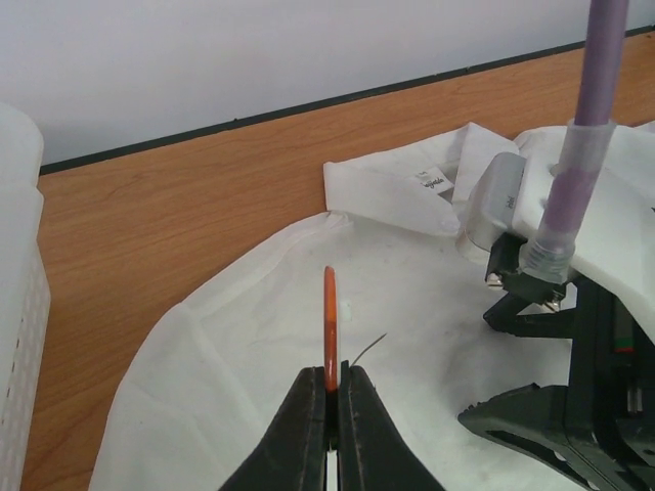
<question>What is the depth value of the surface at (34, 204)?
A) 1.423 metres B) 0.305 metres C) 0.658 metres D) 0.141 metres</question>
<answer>D</answer>
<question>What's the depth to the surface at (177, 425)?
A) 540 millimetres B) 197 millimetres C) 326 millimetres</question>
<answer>B</answer>
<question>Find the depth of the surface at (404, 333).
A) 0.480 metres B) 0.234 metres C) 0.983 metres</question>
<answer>B</answer>
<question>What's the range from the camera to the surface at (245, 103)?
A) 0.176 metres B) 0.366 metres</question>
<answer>B</answer>
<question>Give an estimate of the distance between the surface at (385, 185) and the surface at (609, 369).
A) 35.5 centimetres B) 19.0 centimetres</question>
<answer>B</answer>
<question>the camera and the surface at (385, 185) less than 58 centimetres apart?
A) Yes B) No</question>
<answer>A</answer>
